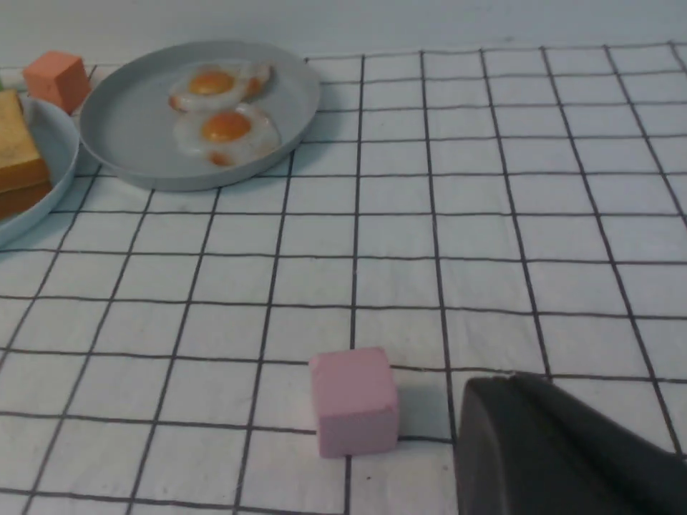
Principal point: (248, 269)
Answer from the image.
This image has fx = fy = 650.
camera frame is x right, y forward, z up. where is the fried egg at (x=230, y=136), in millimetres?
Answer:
(-14, 485, 99)
